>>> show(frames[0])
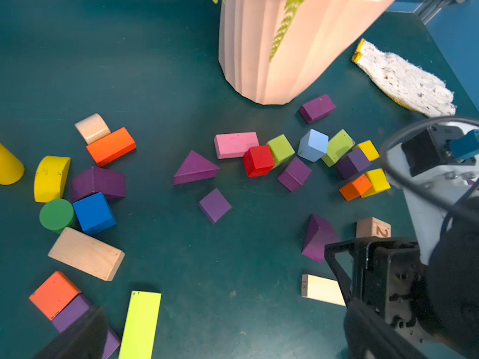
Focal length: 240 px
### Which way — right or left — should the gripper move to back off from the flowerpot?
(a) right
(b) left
b

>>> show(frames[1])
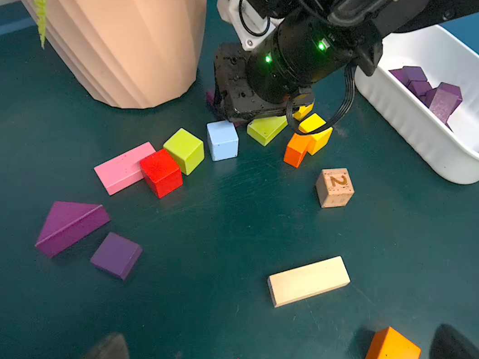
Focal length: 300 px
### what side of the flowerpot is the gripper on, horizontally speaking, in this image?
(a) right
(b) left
a

